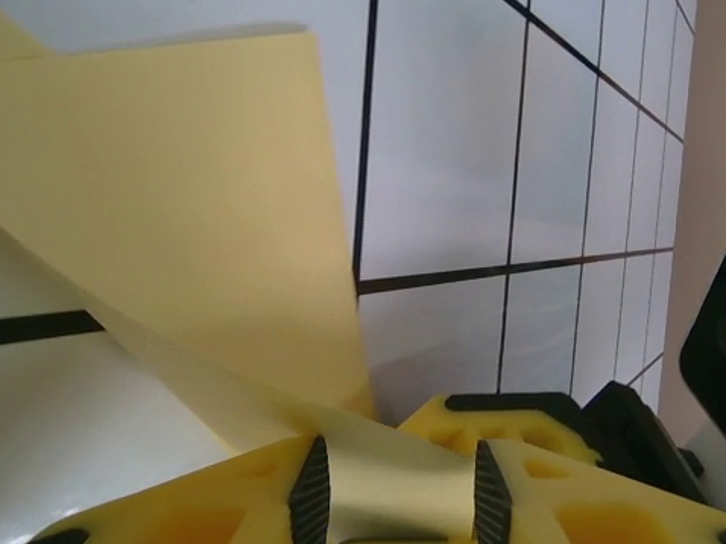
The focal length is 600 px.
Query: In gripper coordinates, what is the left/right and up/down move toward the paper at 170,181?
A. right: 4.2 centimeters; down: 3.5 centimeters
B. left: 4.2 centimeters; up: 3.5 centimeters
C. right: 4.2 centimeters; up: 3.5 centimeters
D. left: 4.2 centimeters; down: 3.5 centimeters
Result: B
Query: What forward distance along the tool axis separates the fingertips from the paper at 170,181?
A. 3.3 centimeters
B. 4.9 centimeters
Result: A
